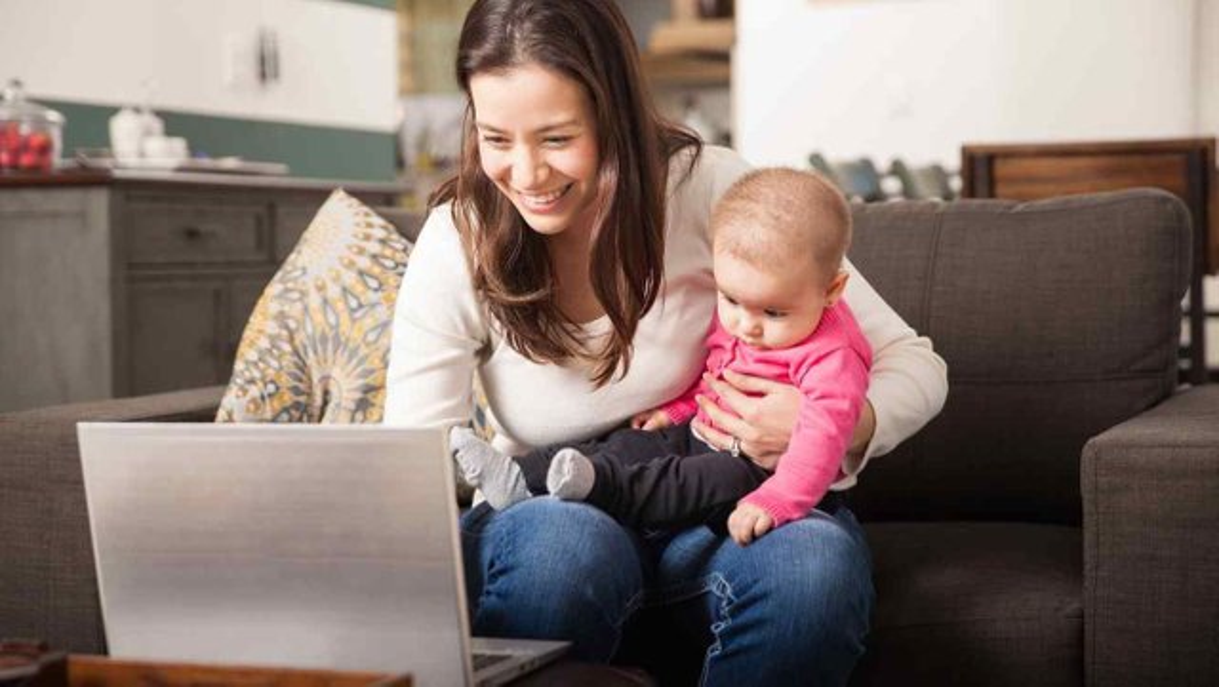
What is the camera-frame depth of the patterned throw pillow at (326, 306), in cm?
233.2
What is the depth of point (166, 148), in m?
4.14
